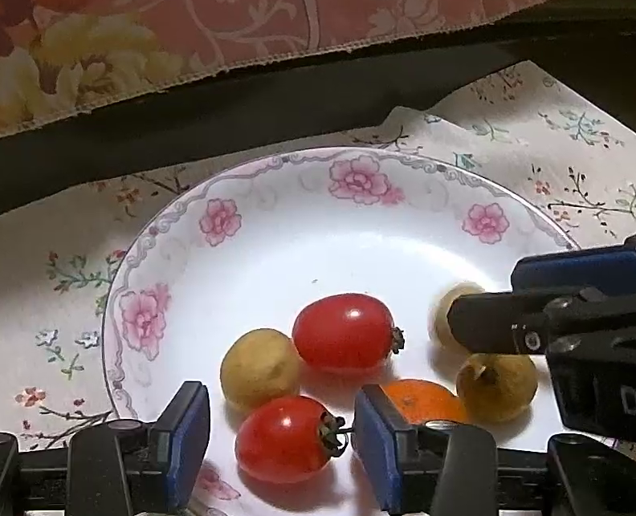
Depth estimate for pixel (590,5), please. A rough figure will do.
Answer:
Approx. 0.38 m
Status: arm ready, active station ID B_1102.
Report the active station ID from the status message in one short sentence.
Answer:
The active station ID is B_1102.
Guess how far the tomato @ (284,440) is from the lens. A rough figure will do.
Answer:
Approx. 0.17 m
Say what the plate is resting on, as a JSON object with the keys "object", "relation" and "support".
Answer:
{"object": "plate", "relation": "on", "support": "floral cloth"}
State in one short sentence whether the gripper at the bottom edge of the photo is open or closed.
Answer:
The gripper is open.
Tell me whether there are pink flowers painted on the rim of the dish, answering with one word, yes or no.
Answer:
Yes
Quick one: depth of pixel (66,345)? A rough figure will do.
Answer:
Approx. 0.22 m
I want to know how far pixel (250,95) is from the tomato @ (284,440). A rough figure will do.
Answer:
Approx. 0.18 m
